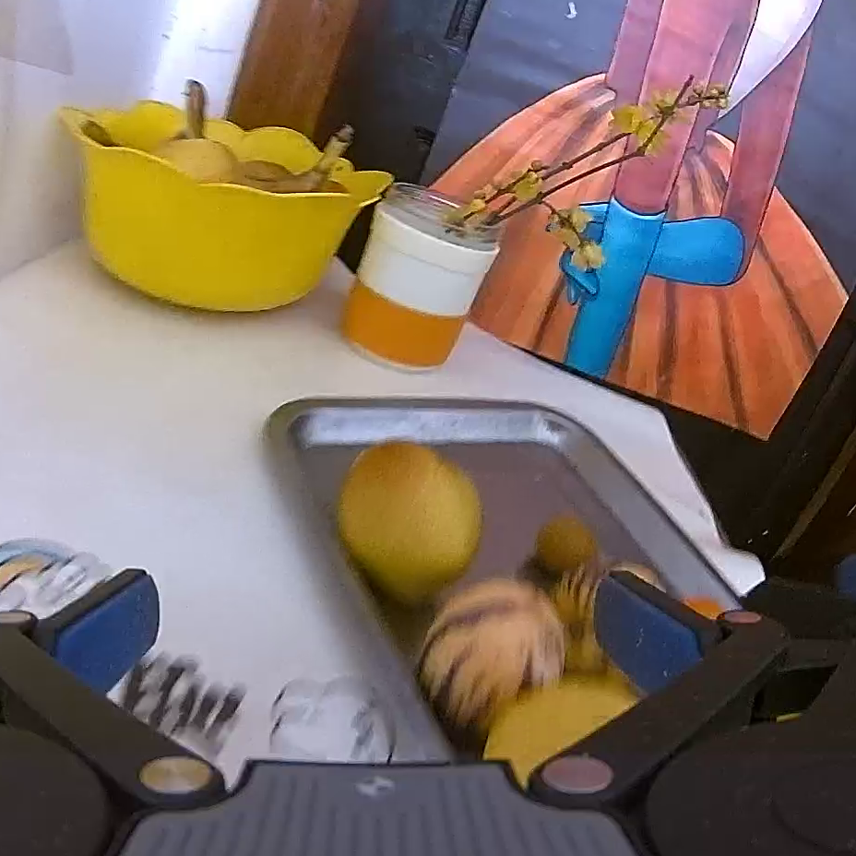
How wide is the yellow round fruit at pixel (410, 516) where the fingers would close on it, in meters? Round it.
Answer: 0.06 m.
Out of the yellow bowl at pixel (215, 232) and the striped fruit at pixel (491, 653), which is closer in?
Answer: The striped fruit.
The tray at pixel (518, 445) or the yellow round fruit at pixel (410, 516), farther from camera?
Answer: The tray.
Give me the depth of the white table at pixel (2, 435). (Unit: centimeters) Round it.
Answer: 26 cm.
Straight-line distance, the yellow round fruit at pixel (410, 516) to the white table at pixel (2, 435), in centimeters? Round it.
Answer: 17 cm.
